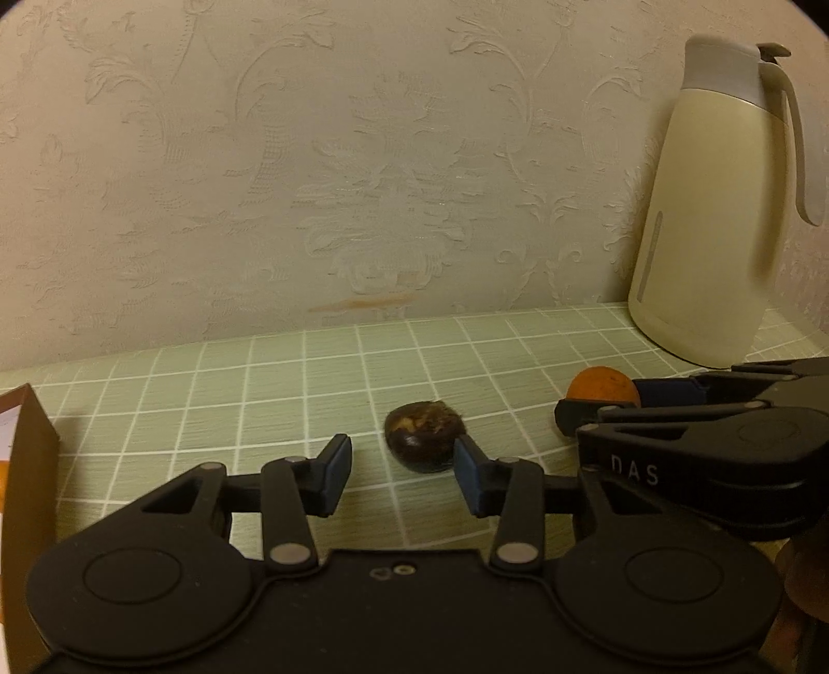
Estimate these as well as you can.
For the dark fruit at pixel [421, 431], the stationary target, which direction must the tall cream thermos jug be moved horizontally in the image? left
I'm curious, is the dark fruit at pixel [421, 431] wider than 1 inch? yes
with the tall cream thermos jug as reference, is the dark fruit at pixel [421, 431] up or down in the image down
